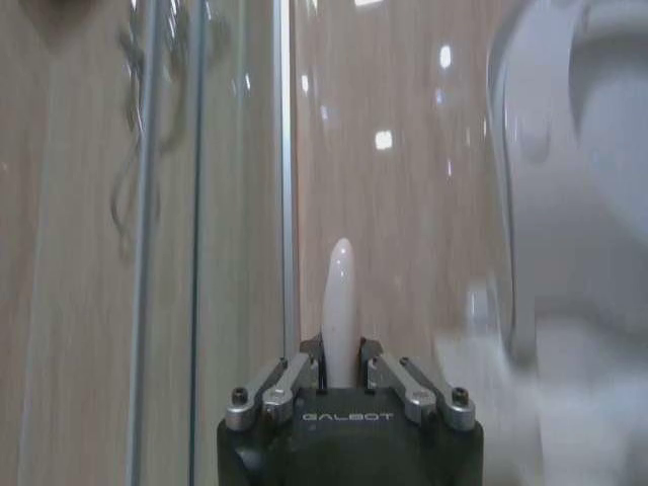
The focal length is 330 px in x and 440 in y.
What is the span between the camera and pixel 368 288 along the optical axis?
2.319ft
